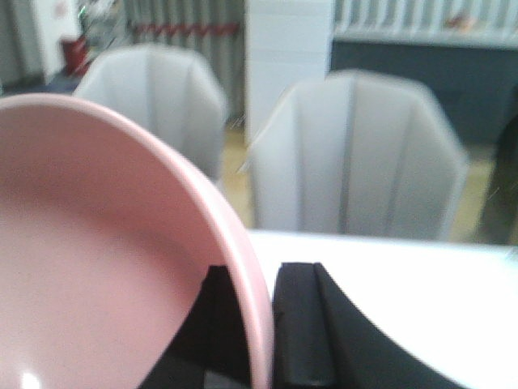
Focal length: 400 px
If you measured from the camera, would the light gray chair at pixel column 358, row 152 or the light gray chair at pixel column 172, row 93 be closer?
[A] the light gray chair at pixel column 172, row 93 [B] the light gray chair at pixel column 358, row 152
[B]
